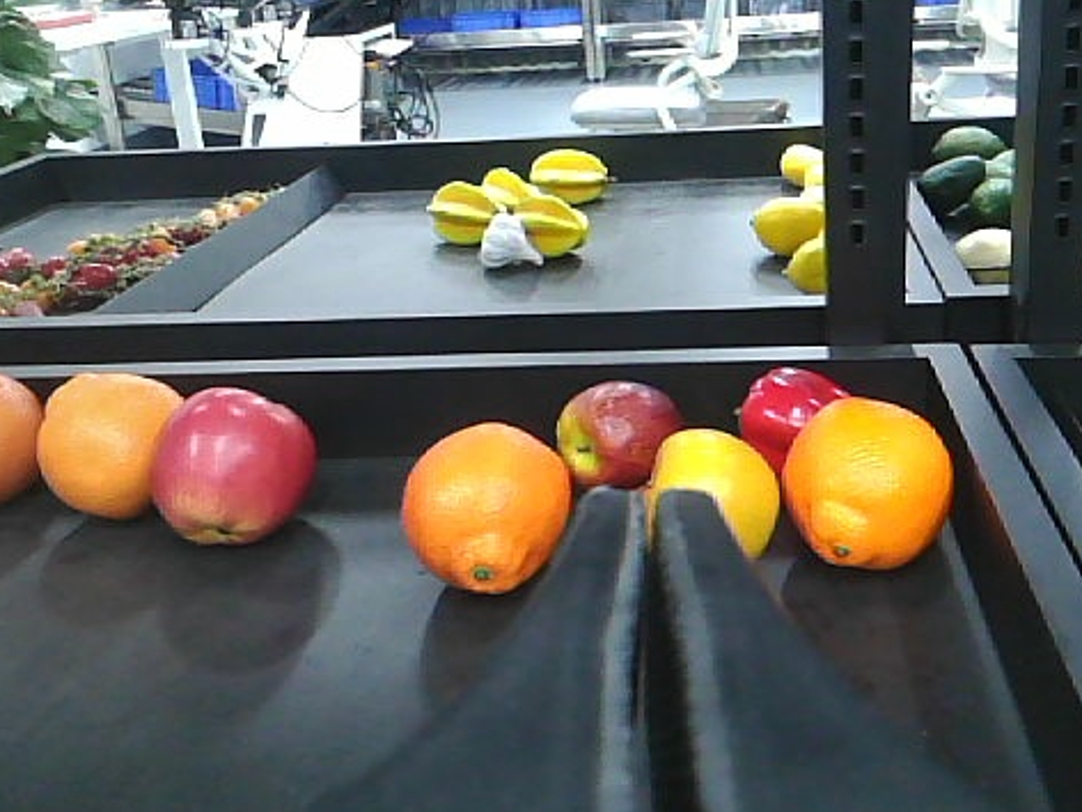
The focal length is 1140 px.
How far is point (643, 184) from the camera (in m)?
1.539
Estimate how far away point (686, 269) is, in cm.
117.9
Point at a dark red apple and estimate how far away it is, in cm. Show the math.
Pixel: (234, 453)
Opposite edges: (233, 388), (233, 542)
Size in the image = 542 - 388 = 154 px
Physical size: about 9.2 cm
Depth = focal length * physical size / size in the image = 1140 * 9.2 / 154 = 68.1 cm
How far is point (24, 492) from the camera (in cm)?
80.0
